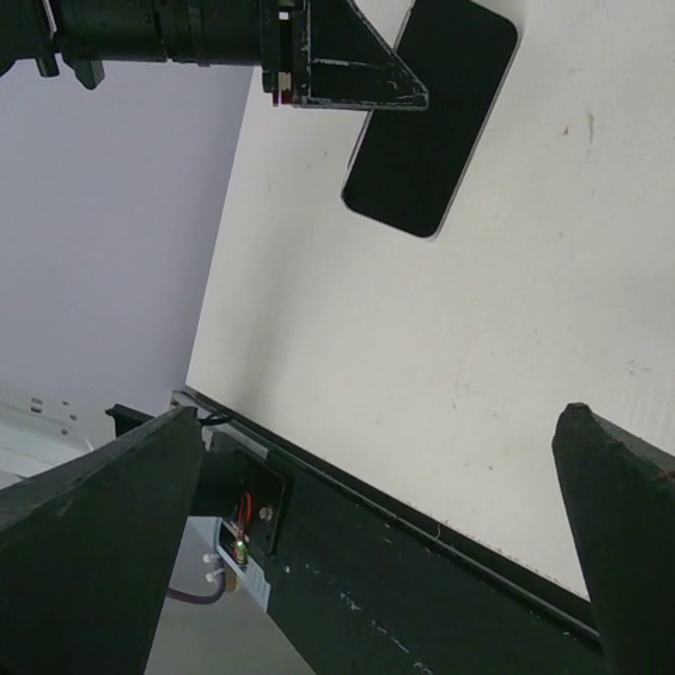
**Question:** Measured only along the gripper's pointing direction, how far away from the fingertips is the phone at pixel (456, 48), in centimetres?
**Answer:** 35.2 centimetres

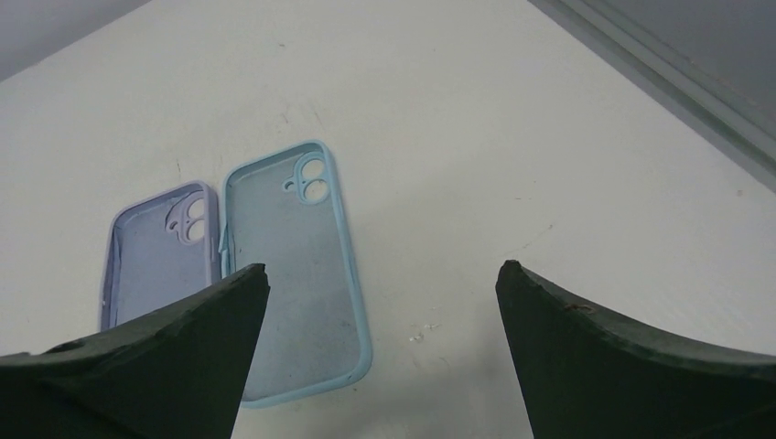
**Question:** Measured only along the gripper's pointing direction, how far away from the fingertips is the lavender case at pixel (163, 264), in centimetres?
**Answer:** 6.1 centimetres

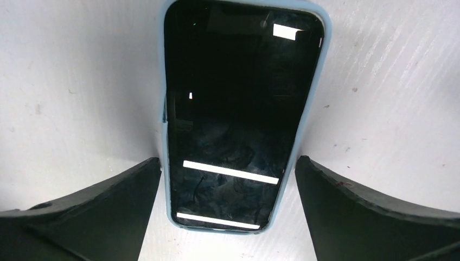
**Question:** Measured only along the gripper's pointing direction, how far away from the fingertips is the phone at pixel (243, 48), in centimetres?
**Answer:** 1.5 centimetres

